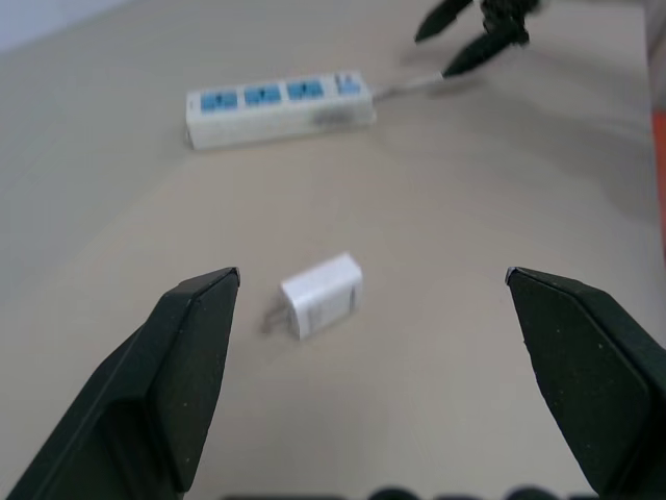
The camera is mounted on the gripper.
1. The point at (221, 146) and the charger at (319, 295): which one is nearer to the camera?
charger at (319, 295)
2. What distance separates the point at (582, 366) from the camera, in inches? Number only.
2.8
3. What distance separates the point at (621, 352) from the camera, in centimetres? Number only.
6.3
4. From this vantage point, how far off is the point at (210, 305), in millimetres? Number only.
82
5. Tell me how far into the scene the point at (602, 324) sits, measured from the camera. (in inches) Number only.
2.7
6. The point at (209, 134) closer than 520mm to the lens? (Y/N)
Y.
